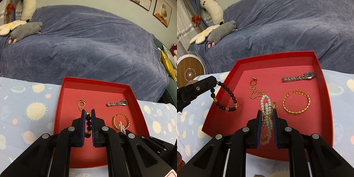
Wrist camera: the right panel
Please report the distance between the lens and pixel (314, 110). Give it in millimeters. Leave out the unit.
156
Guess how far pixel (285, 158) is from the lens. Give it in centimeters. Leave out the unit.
11.6
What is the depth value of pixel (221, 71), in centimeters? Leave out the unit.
97.1
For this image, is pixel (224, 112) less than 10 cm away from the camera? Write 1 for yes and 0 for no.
0
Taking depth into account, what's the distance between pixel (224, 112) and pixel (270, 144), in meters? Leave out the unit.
0.148
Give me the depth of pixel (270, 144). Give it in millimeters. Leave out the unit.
142
